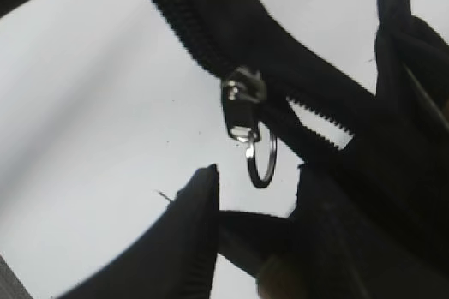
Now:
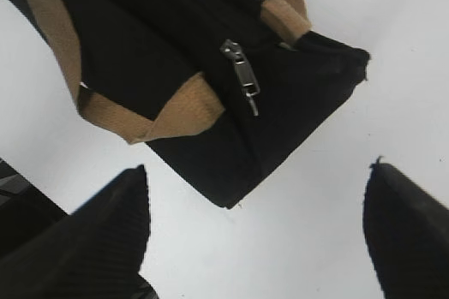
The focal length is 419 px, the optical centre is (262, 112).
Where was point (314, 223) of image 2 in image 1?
out of view
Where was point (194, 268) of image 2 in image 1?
out of view
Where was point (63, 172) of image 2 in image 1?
out of view
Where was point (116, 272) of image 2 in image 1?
on the gripper
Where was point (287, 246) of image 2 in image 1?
out of view
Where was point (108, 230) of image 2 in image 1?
on the gripper
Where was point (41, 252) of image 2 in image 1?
on the gripper
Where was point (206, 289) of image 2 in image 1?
out of view
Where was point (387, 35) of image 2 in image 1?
out of view
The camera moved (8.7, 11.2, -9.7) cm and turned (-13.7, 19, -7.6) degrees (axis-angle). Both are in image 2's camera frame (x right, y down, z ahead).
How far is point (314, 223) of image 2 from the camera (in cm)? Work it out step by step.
In image 1: out of view, so can't triangulate
Estimated depth ≈ 38.2 cm
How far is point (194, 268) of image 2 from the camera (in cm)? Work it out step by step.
In image 1: out of view, so can't triangulate
Estimated depth ≈ 37.8 cm
